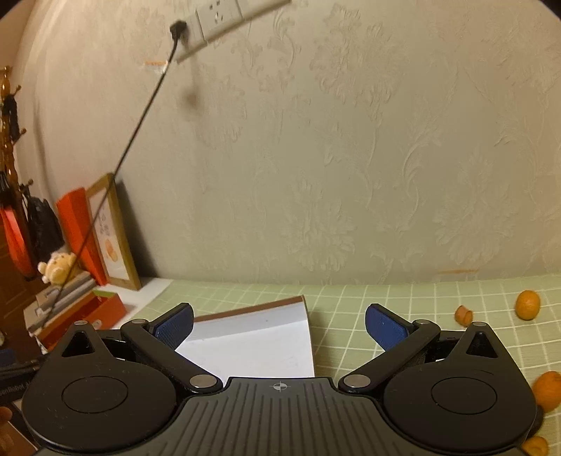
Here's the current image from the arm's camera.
Operator: Which one's nearer, the surface at (x=141, y=234) or the surface at (x=204, y=285)?
a) the surface at (x=141, y=234) b) the surface at (x=204, y=285)
Robot: b
Operator: the surface at (x=453, y=309) further from lens than the surface at (x=275, y=166)
a) Yes b) No
Robot: b
Operator: Estimate the camera's range to the surface at (x=183, y=320).
a) 2.0 inches b) 4.4 inches
Robot: b
